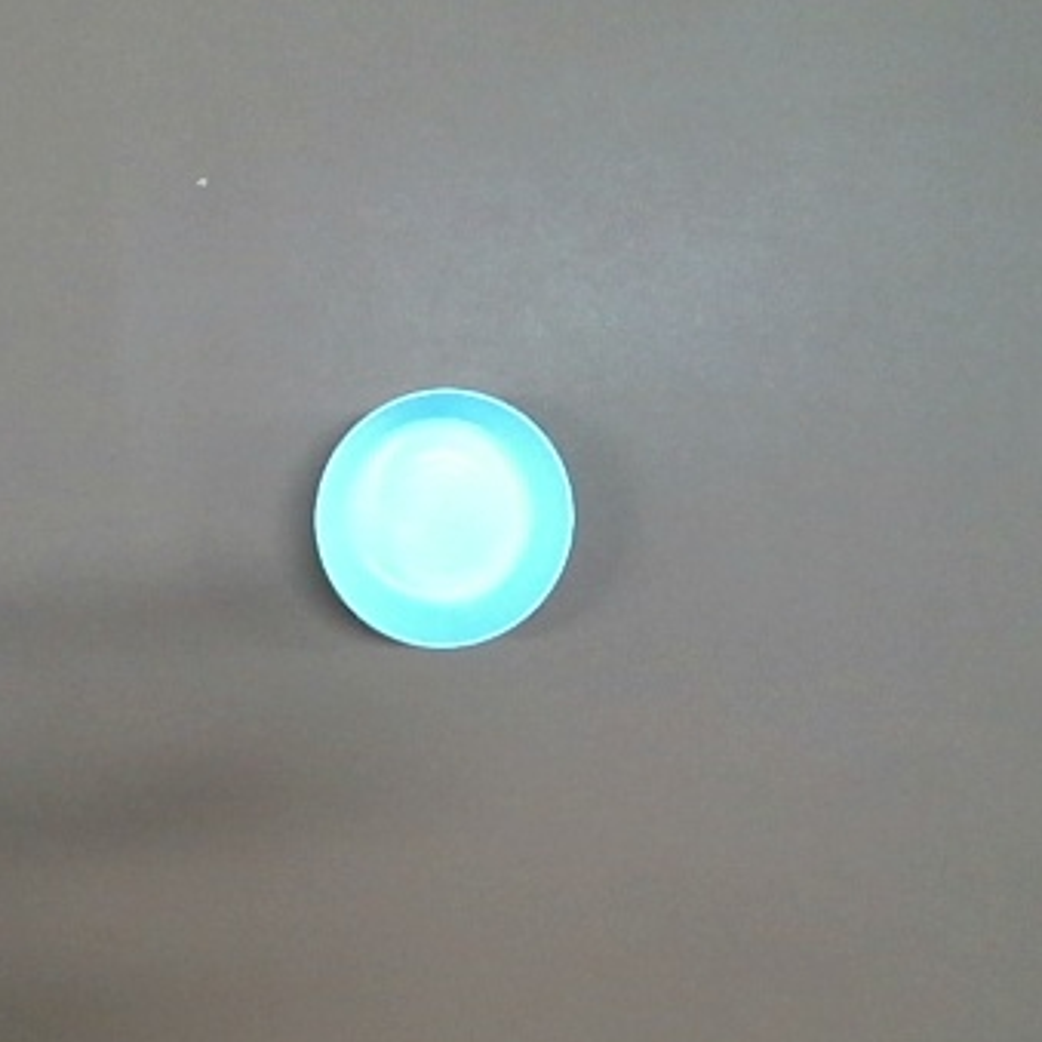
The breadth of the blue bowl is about 12.4 cm.
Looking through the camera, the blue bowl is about 59.1 cm away.
